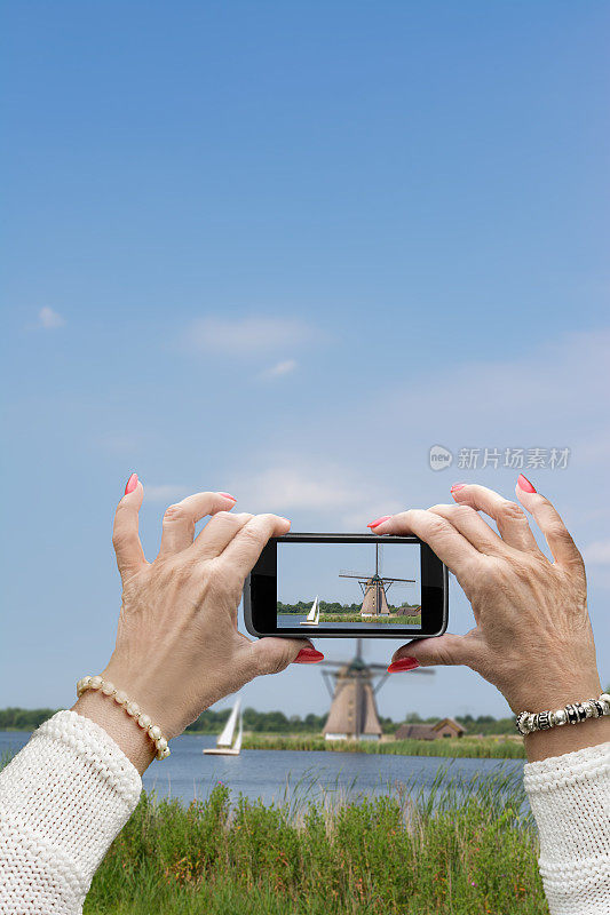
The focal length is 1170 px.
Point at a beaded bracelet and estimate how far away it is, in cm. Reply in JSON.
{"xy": [128, 709], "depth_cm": 63.9}
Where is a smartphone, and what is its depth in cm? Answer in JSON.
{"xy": [347, 588], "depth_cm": 78.5}
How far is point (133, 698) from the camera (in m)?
0.647
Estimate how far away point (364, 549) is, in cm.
77.0
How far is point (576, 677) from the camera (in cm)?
68.7
